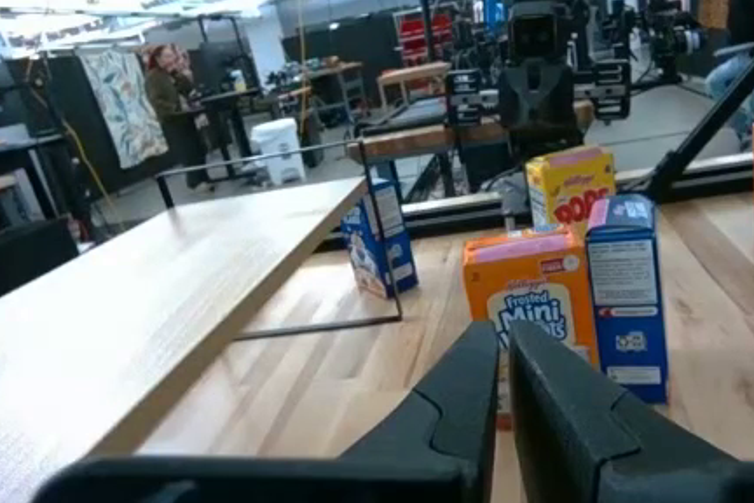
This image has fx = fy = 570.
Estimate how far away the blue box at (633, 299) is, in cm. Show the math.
Real size ≈ 3.9 cm
Edge pixels: (594, 303), (660, 297)
Apparent size = √((660 − 594)² + (303 − 297)²) = 66 px
Depth = focal length × real size ÷ apparent size = 570 × 3.9 ÷ 66 = 33.7 cm
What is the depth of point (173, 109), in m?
4.319
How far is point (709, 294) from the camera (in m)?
0.494
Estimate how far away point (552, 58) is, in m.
0.555
